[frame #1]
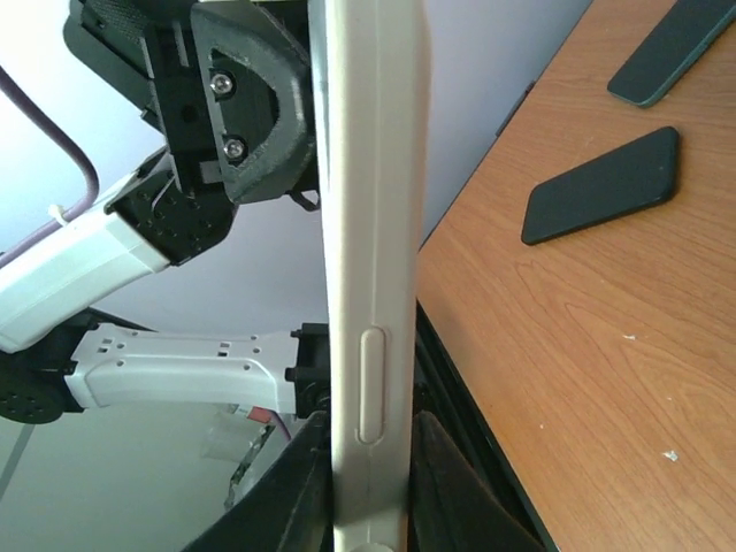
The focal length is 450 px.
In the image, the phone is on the right.
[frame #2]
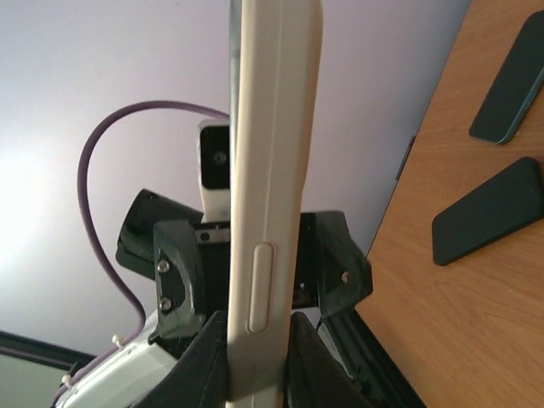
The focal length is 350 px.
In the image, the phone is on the right.
